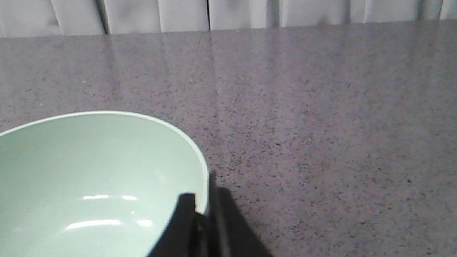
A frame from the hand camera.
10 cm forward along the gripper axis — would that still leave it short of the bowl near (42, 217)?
Yes
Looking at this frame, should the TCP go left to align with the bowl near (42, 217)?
Yes
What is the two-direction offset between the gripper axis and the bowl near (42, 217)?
13.1 cm to the left; 13.7 cm down
